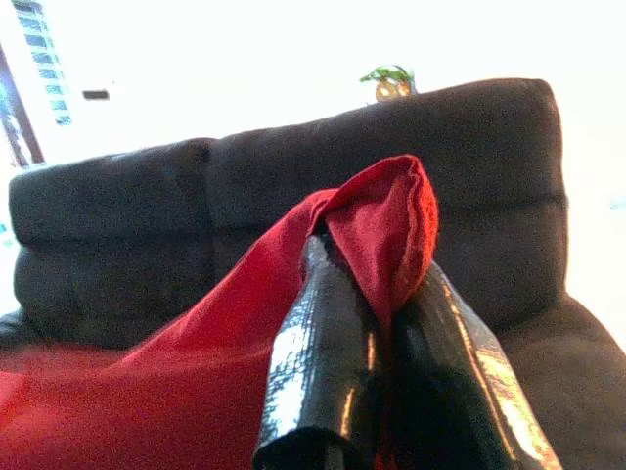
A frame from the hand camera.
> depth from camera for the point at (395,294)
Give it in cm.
About 6.2 centimeters.
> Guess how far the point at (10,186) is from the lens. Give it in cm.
The point at (10,186) sits about 105.6 centimeters away.
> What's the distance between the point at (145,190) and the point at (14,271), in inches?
Roughly 20.7 inches.
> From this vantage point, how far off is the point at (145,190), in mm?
The camera is 883 millimeters from the point at (145,190).
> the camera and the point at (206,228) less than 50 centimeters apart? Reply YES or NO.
NO
